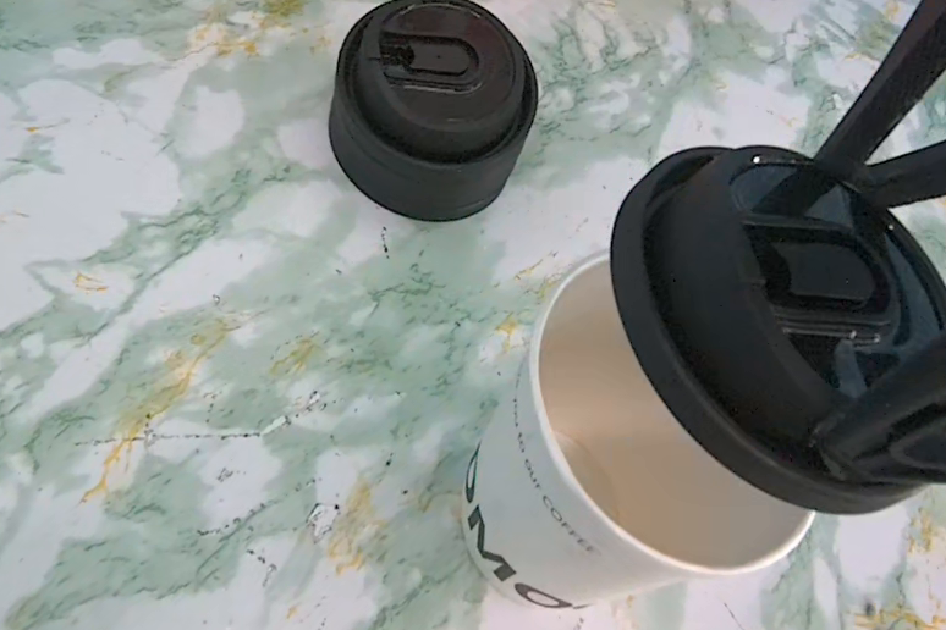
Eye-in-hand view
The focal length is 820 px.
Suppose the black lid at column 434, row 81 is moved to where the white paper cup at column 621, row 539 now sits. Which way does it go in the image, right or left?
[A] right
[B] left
[A] right
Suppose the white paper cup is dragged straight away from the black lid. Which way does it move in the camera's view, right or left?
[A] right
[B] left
[A] right
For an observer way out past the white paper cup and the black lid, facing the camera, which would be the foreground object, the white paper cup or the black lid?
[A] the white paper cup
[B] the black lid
[B] the black lid
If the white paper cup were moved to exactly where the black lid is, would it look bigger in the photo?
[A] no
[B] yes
[A] no
